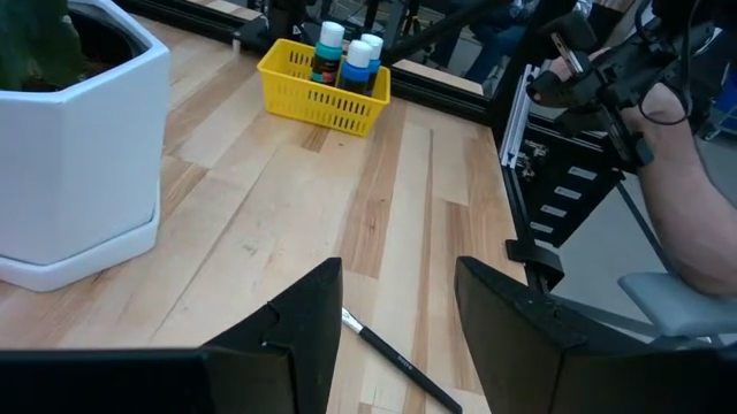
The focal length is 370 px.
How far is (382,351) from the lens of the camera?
25.8cm

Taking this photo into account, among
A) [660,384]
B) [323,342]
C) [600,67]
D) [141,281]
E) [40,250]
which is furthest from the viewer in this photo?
[600,67]

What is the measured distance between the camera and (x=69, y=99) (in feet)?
0.524

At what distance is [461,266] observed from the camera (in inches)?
4.00

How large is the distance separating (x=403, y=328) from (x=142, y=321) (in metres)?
0.176

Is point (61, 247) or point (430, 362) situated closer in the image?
point (61, 247)

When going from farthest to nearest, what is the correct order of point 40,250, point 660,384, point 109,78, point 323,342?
point 40,250 → point 109,78 → point 323,342 → point 660,384

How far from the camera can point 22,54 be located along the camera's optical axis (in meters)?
0.178

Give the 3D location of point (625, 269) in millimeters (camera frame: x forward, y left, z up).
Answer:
(1923, -1328, -308)

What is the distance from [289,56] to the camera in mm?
500

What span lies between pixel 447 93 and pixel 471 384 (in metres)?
0.492

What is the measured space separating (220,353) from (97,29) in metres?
0.275

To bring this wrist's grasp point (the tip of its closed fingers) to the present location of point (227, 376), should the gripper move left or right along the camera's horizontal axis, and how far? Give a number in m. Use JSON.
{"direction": "left", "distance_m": 0.024}

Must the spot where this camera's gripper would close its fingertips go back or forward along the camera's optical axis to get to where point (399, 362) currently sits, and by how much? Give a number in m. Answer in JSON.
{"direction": "forward", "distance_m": 0.144}

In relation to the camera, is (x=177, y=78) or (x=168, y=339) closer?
(x=168, y=339)

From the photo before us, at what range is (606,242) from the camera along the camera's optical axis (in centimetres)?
207.4

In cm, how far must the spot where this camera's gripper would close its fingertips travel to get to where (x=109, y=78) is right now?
17.2

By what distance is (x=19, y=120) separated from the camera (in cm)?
15.6

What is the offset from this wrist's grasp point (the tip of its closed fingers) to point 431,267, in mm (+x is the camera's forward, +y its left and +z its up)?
(226, -44, -32)

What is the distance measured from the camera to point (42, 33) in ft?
0.584

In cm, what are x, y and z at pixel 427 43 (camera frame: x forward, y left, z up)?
(53.7, -8.2, 24.2)

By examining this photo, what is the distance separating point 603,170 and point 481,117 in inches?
8.82

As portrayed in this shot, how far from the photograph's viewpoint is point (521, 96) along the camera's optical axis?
530 mm

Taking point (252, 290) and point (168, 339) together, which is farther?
point (252, 290)

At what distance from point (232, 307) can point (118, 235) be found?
0.089 metres

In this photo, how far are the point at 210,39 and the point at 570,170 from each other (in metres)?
0.618

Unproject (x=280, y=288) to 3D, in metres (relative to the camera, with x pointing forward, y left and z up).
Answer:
(0.278, 0.067, -0.058)
